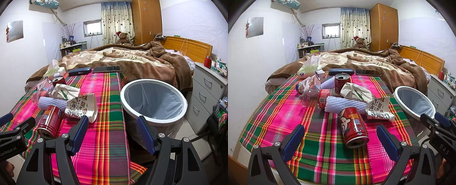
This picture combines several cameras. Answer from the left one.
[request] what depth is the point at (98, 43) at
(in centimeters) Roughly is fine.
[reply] 241 cm
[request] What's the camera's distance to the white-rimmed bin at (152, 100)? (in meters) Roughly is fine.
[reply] 0.39 m
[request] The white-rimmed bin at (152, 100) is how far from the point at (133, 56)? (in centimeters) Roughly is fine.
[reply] 61 cm
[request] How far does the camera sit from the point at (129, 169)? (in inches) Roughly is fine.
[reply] 5 in
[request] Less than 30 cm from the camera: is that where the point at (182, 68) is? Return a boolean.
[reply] false
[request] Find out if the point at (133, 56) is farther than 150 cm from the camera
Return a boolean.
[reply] false
